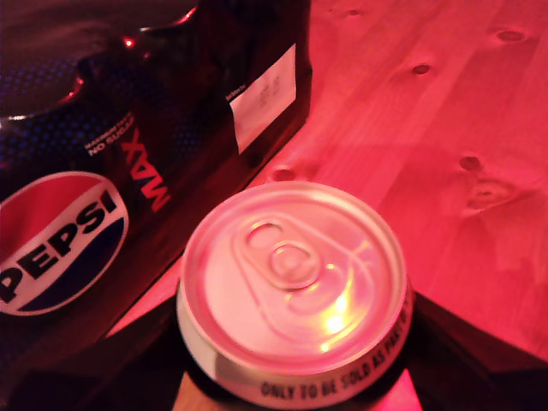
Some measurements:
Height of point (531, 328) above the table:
0 millimeters
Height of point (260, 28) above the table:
96 millimeters
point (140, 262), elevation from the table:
30 millimeters
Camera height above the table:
205 millimeters
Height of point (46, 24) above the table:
121 millimeters
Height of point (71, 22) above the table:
121 millimeters
